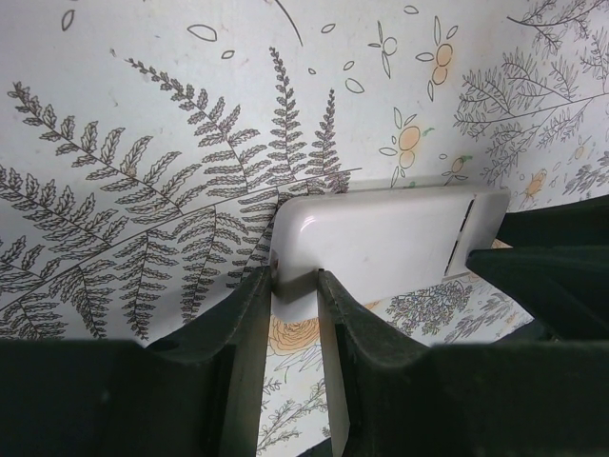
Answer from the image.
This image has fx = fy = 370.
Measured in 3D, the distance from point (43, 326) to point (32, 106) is 0.069 meters.
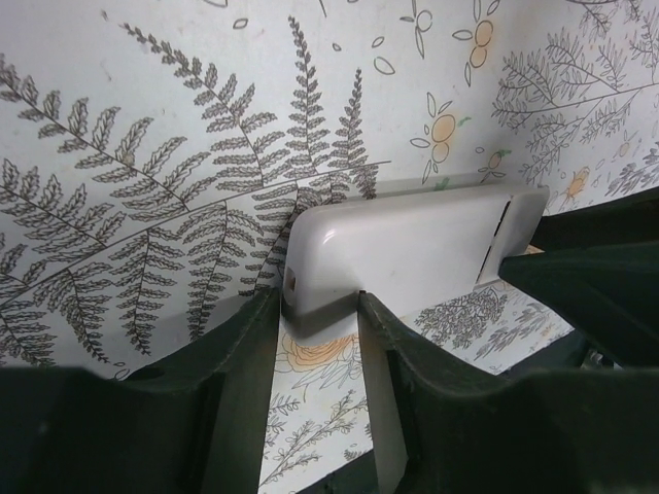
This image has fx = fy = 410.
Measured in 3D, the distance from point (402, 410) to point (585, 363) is 0.452 meters.
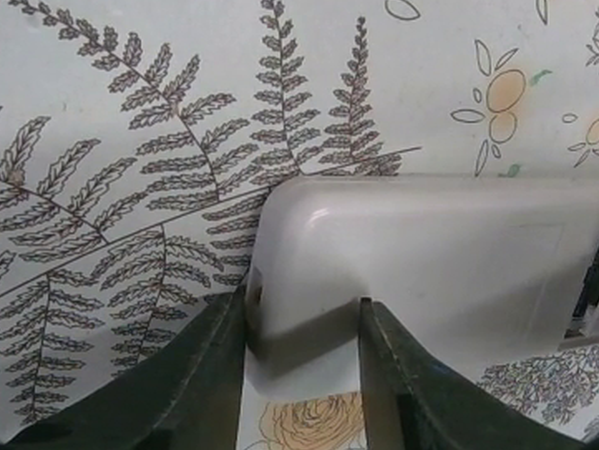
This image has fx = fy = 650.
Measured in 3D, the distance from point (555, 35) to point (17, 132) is 0.129 meters.
